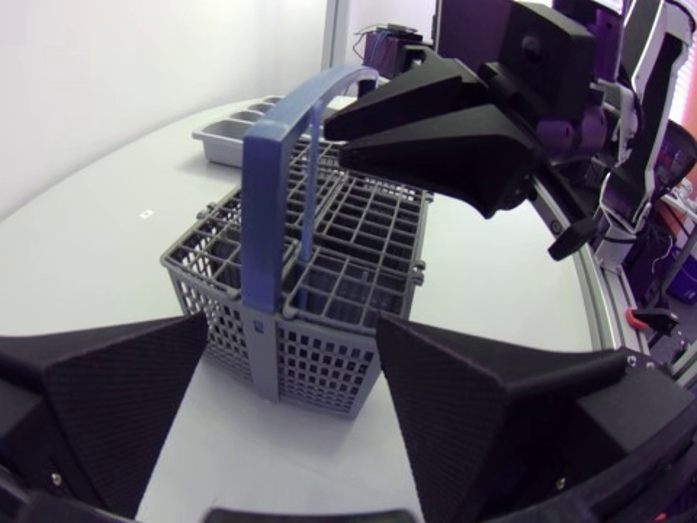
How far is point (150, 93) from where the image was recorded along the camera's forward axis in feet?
1.863

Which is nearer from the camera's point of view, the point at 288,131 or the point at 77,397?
the point at 77,397

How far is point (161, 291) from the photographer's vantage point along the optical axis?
30.2 centimetres

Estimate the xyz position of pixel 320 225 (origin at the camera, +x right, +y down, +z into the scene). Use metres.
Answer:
(-0.019, -0.024, 0.226)

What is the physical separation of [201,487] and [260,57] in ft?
3.581

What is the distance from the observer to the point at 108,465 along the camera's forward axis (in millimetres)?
44

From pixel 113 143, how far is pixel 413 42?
1243 millimetres

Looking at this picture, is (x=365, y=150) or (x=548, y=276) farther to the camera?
(x=548, y=276)

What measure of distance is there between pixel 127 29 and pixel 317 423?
748 millimetres

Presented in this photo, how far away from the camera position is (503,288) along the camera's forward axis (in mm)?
380

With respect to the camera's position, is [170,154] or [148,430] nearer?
[148,430]

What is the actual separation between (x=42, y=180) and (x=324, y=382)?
2.014 ft

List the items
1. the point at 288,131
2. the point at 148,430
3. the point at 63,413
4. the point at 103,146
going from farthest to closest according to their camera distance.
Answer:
the point at 103,146
the point at 288,131
the point at 148,430
the point at 63,413

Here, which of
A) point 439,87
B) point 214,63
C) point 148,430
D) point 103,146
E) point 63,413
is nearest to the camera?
point 63,413

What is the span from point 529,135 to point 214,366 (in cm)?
27.7

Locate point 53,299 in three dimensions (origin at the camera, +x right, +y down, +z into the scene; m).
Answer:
(-0.324, 0.051, 0.255)

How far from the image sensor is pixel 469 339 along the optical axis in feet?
0.233

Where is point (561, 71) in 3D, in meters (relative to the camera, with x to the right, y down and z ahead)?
(0.106, -0.086, 0.114)

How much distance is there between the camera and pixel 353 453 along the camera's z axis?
22.0 centimetres

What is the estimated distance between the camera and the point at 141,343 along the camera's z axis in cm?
6.3

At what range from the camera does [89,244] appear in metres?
0.327

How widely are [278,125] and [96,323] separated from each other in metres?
0.284

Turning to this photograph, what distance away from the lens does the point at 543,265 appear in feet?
1.410
